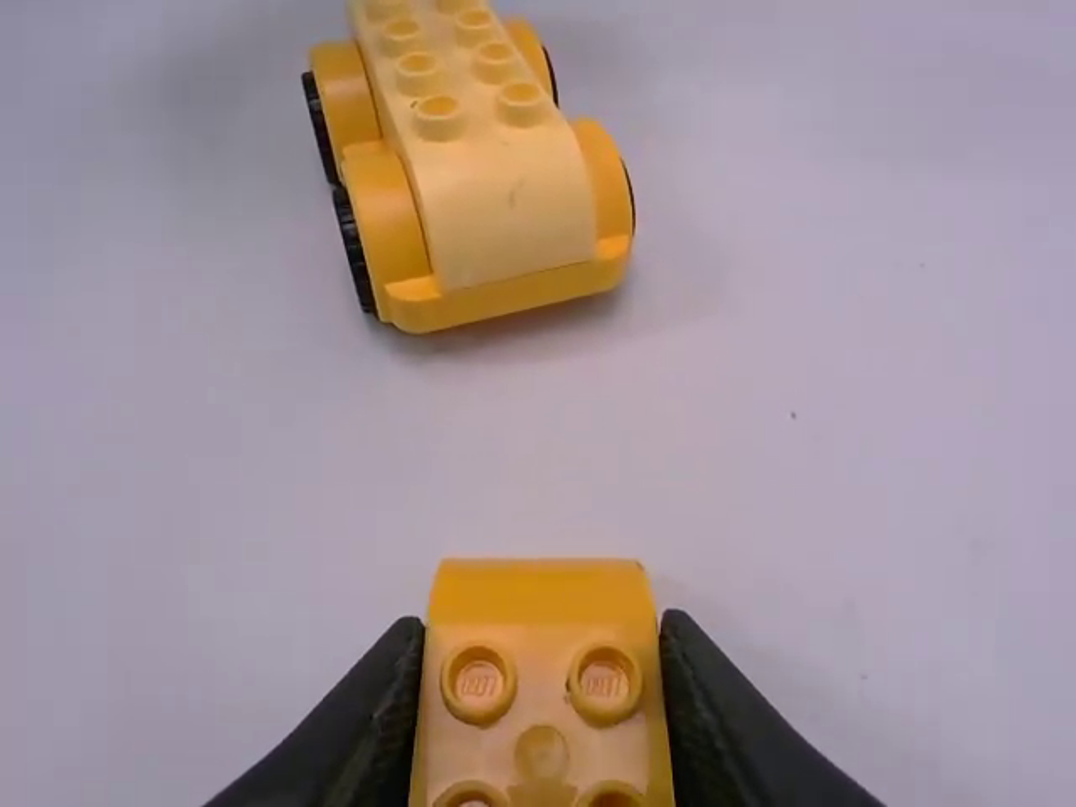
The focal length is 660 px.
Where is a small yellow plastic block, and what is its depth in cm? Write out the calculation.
Position in the image: (540, 706)
Edge pixels: (422, 683), (659, 683)
Size in pixels = 659 - 422 = 237 px
Physical size ≈ 3.0 cm
Distance from the camera = focal length · physical size / size in pixels = 660 · 3.0 / 237 = 8.4 cm
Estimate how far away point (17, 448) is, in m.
0.128
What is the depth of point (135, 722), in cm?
10.0
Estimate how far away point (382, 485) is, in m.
0.125
